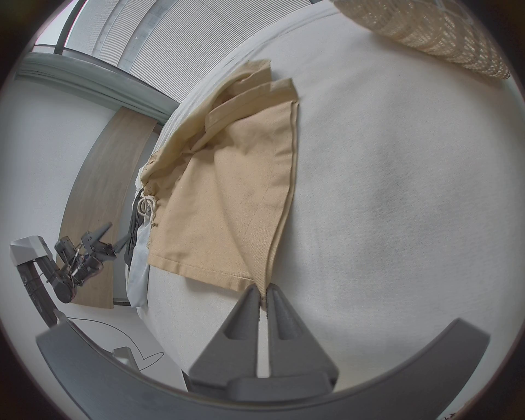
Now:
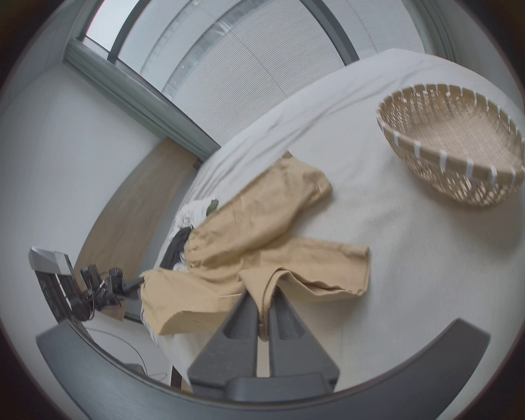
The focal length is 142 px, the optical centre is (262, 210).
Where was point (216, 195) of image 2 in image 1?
hidden
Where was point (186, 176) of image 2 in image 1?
[148, 142]
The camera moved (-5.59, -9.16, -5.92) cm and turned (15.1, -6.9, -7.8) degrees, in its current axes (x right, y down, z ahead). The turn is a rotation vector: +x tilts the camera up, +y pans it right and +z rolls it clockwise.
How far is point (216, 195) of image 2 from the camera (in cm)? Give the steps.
Same point in image 1: hidden, so can't triangulate
Estimated depth ≈ 61.8 cm
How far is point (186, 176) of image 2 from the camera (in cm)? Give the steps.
Same point in image 1: (148, 142)
Lens distortion: too large to triangulate
Estimated depth ≈ 126.4 cm
